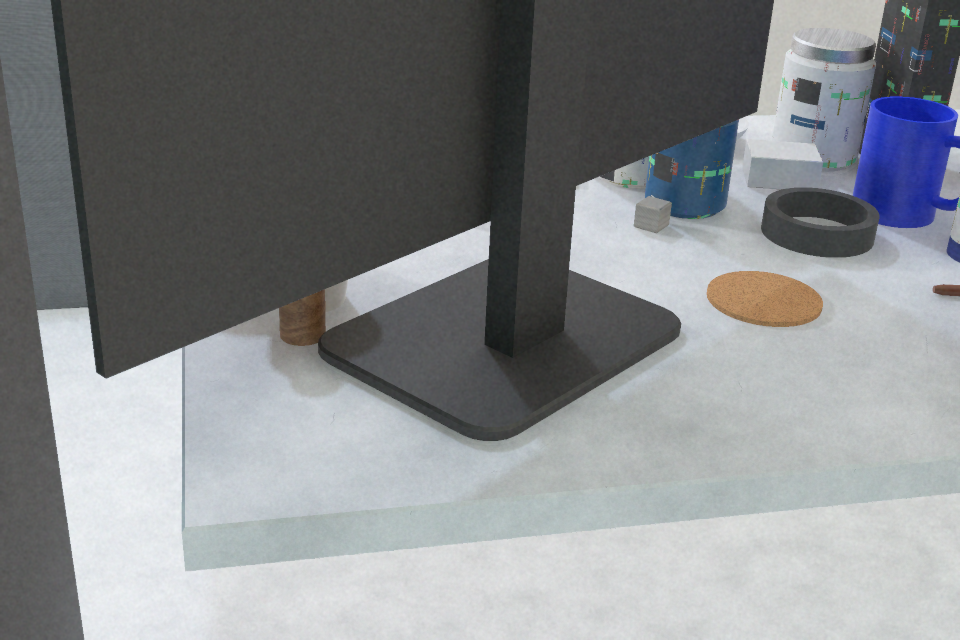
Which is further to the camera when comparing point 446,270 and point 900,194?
point 900,194

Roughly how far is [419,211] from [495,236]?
0.073m

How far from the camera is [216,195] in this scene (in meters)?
0.603

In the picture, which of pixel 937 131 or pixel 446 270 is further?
pixel 937 131

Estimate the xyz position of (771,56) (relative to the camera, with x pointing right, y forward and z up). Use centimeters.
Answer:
(40.1, 167.7, 36.3)

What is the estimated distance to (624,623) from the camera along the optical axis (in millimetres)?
1623

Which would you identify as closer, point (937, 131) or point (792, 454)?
point (792, 454)

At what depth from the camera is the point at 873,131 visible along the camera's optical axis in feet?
3.420

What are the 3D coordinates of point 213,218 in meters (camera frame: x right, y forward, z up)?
(-0.133, 0.606, 0.051)

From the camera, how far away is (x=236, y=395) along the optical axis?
76.9 centimetres

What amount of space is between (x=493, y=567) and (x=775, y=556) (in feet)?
1.350

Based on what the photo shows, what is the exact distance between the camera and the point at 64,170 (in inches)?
87.15

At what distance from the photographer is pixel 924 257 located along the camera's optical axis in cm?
100.3

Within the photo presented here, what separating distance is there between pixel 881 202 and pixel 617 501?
48.8cm

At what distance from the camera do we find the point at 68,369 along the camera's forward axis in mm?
2143

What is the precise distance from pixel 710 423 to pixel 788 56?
0.524m

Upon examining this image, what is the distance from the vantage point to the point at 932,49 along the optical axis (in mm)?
1093

